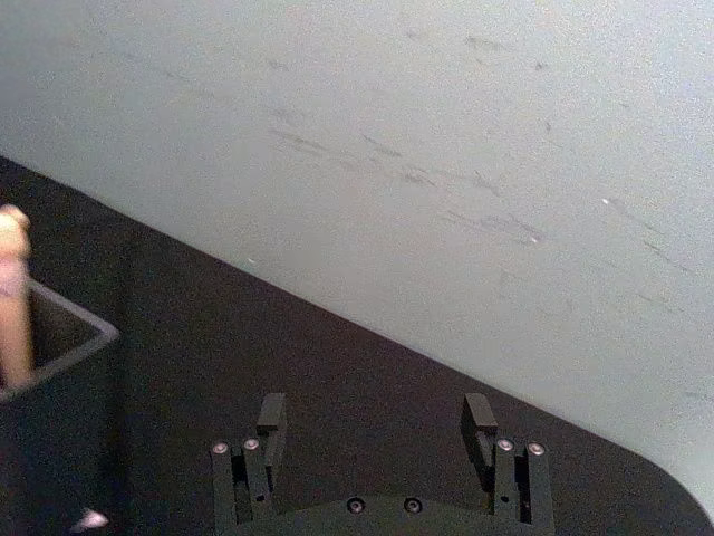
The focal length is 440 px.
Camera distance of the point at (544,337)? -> 41.2 cm
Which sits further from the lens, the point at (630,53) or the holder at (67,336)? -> the point at (630,53)
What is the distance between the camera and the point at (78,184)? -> 55.1 cm
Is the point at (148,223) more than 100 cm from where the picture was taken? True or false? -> false
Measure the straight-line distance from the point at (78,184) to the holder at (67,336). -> 44.1 cm
